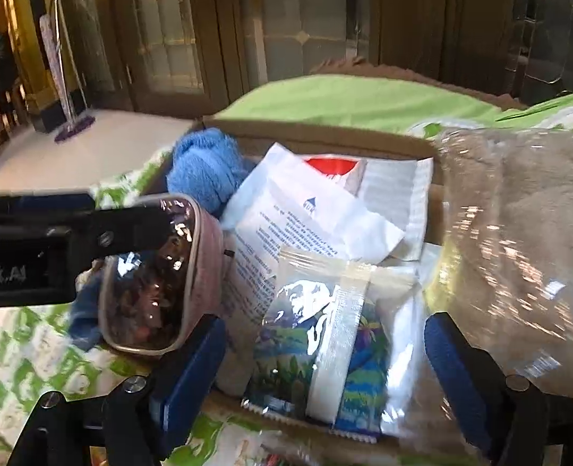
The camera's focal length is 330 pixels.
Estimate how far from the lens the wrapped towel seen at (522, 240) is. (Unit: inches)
4.8in
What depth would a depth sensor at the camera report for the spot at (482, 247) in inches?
5.5in
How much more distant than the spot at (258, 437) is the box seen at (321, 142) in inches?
3.7in
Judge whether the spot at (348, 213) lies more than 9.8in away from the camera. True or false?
false
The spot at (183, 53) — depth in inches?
52.3in
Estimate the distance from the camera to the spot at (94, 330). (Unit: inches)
6.8in
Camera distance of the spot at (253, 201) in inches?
8.5in
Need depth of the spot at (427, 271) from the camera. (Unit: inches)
6.5in
